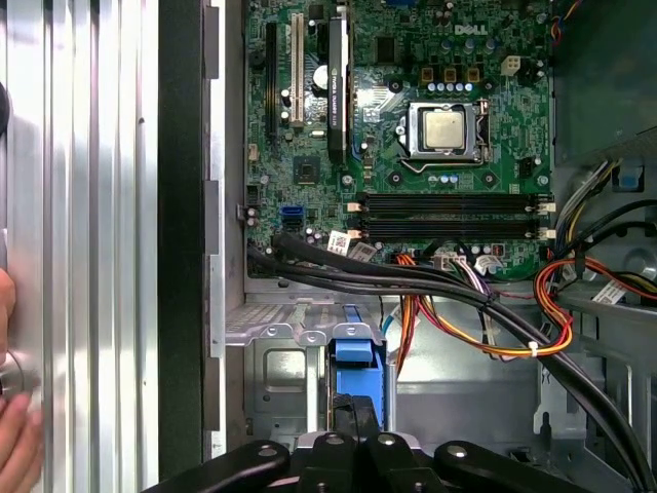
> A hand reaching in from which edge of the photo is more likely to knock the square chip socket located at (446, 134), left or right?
right
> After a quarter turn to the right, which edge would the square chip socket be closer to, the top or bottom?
bottom
